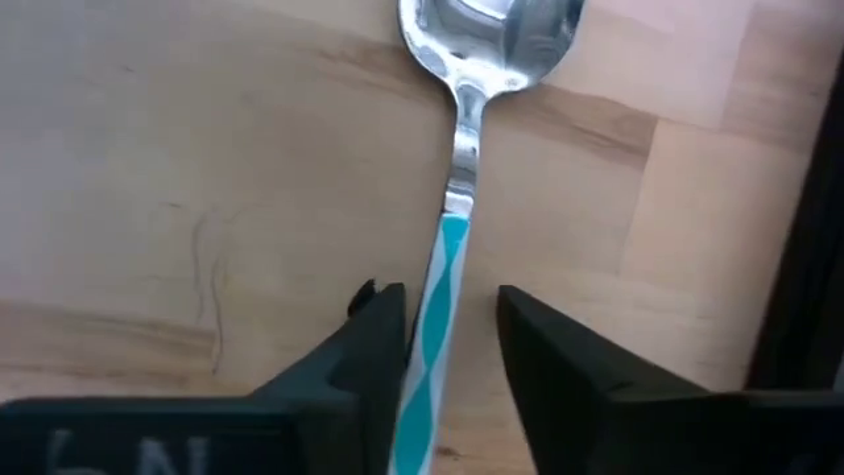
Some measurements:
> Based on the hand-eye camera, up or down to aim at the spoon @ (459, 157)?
up
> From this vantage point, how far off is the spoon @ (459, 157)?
0.094 m
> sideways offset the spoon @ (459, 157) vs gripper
0.002 m to the left
